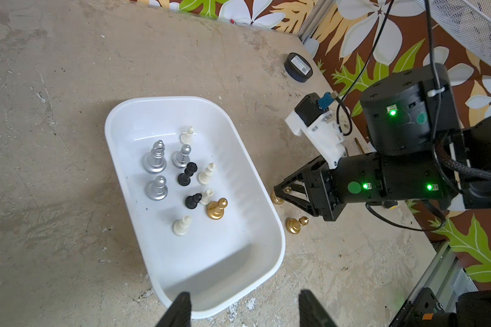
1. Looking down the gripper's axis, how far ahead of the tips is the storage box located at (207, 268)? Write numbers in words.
one hundred forty-six millimetres
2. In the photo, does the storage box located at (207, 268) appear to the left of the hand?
yep
